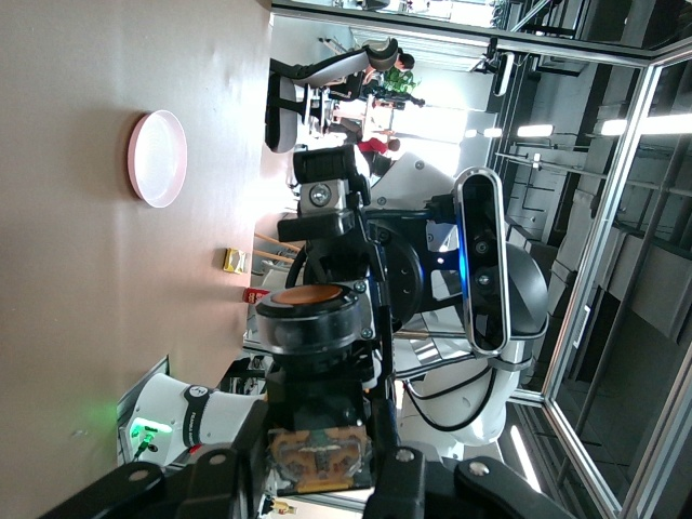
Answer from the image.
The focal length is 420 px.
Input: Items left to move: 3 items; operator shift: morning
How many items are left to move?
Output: There are 3 items left to move.
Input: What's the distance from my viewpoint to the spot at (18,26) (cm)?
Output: The range from the camera to the spot at (18,26) is 48.3 cm.
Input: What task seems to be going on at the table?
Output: A robot seems to be set up to handle the small objects on the table.
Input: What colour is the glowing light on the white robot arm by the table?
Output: The glowing light is green.
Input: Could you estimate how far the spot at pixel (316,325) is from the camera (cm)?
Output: From the viewpoint of this photo, the spot at pixel (316,325) is 13.8 cm away.
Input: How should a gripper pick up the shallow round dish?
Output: Gently, by its rim
